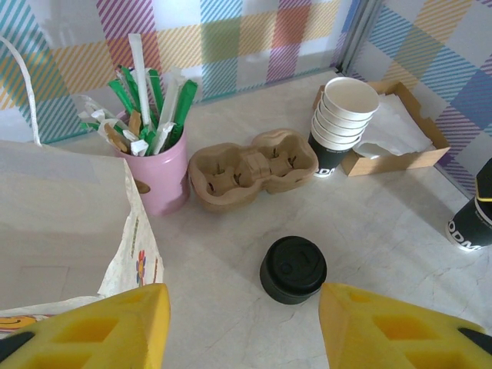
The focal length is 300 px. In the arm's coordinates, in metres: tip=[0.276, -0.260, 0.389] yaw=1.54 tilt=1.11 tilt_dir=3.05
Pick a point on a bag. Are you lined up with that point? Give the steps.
Bag: at (61, 223)
Going straight down, the gripper lands: below the image
Offset right in the image ~ -0.187 m
Offset up in the image ~ 0.151 m
Image right, in the arm's axes = (cos(yaw), sin(yaw)) = (cos(1.54), sin(1.54)) = (0.031, 1.000)
Image up, in the arm's axes = (-sin(yaw), cos(yaw)) = (-1.000, 0.031)
Move = offset right * image right + offset up * image up = -0.187 * (0.031, 1.000) + 0.151 * (-1.000, 0.031) = (-0.157, -0.182) m
Target = tip + move = (0.276, -0.260) + (-0.157, -0.182) = (0.119, -0.442) m
Distance to move = sqrt((-0.157)**2 + (-0.182)**2) = 0.240 m
Lined up (within 0.02 m)? 0.240 >= 0.02, so no
